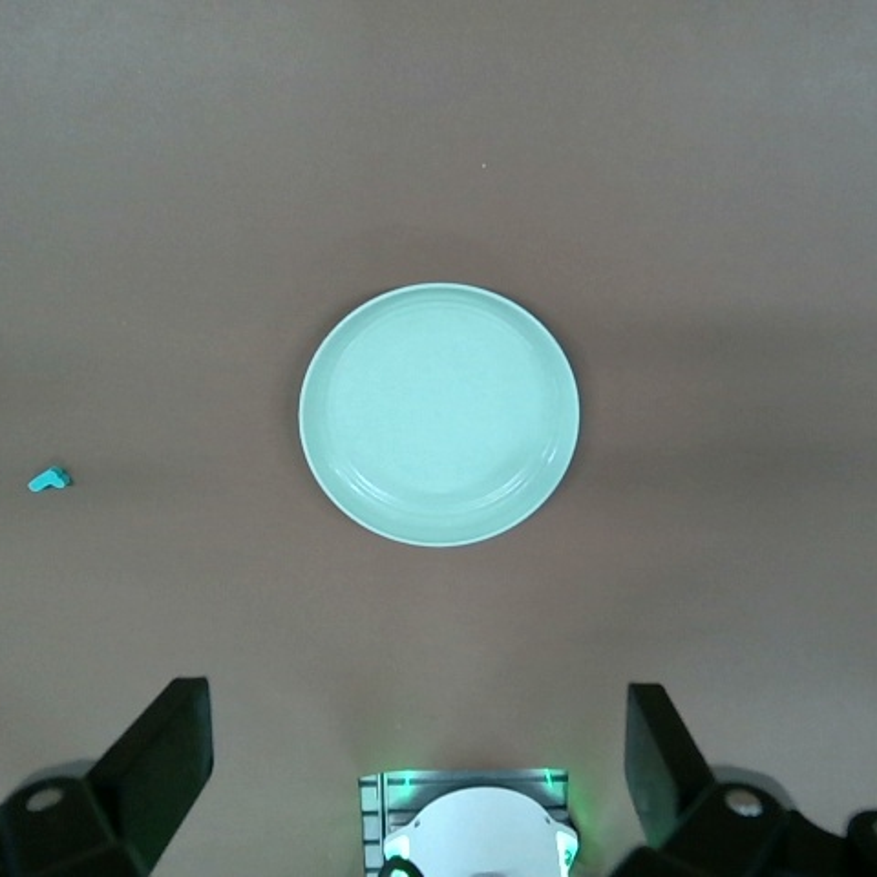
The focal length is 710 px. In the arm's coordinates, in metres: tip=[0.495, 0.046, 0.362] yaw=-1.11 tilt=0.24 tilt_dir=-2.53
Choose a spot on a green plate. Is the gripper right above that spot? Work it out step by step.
Green plate: pixel (441, 413)
Spot straight below the gripper: (432, 349)
Error right in the image ≈ 0.005 m
Error up in the image ≈ -0.048 m
Image right, in the arm's axes = (cos(yaw), sin(yaw)) = (cos(-1.11), sin(-1.11)) = (0.445, -0.896)
Image up, in the arm's axes = (-sin(yaw), cos(yaw)) = (0.896, 0.445)
Move = error right * image right + error up * image up = 0.005 * (0.445, -0.896) + (-0.048) * (0.896, 0.445) = (-0.041, -0.026) m
Target = tip + move = (0.495, 0.046) + (-0.041, -0.026) = (0.454, 0.020) m
Length of the move = sqrt((-0.041)^2 + (-0.026)^2) = 0.049 m
Lined up (within 0.02 m)? 0.049 >= 0.02, so no
